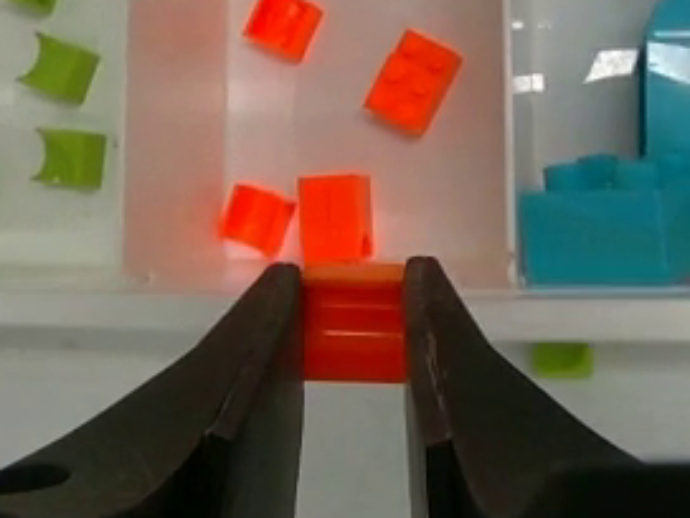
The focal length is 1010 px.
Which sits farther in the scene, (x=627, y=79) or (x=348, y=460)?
(x=348, y=460)

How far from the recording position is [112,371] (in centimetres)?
30.1

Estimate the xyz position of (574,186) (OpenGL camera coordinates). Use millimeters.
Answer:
(48, 15, -208)

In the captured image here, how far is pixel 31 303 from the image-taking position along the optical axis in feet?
0.658

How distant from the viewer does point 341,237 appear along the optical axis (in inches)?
10.41

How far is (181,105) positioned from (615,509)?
0.754 ft

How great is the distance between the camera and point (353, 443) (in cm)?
28.2

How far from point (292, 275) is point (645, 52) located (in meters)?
0.126

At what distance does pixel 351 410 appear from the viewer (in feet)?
0.927

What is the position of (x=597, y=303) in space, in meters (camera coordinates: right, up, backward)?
(0.044, -0.008, -0.174)

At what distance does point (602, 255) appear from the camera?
199mm

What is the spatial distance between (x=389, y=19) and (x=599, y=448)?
20.7 cm

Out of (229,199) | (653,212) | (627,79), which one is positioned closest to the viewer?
(653,212)

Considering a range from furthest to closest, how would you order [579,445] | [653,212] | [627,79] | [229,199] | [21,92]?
[21,92] → [229,199] → [627,79] → [653,212] → [579,445]

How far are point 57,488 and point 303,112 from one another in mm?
215

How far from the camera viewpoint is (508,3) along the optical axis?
200 mm

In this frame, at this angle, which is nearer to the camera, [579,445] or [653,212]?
[579,445]

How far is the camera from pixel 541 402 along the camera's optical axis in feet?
0.302

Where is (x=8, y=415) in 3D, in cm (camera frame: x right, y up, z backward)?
(-10.0, -4.6, -31.0)

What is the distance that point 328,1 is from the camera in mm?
276

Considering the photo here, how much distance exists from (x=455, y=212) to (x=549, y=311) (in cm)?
9.6

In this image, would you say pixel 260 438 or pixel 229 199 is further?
pixel 229 199

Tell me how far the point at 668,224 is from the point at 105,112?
0.172 meters
